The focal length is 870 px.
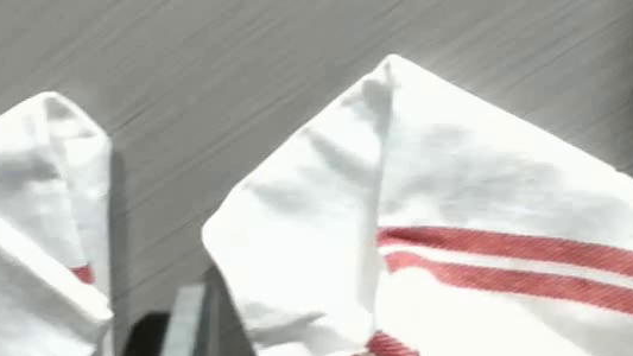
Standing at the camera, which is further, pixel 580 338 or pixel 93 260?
pixel 93 260

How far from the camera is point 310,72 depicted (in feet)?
1.208

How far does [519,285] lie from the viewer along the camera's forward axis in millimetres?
348

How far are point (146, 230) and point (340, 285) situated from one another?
97 millimetres

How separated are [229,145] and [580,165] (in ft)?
0.480

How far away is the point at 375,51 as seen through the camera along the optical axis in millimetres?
361

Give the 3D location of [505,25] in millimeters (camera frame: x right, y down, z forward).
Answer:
(74, -60, 349)

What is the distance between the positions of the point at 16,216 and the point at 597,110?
0.254 meters

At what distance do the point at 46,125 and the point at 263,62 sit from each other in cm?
9.8

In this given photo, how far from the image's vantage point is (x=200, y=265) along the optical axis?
1.305 feet

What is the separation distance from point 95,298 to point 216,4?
140 mm

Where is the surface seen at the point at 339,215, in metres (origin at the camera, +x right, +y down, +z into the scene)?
(0.009, 0.016, 0.373)

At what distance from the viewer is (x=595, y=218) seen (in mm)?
338

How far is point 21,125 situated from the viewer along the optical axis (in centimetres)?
38.0

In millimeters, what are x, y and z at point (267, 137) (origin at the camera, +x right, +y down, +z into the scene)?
(-21, -18, 378)

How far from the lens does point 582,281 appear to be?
1.124 ft

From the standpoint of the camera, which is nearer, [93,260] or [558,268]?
[558,268]

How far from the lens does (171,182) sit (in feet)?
1.286

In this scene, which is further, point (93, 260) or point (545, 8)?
point (93, 260)

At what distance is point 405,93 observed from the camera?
1.128 feet

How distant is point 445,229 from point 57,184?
6.69 inches
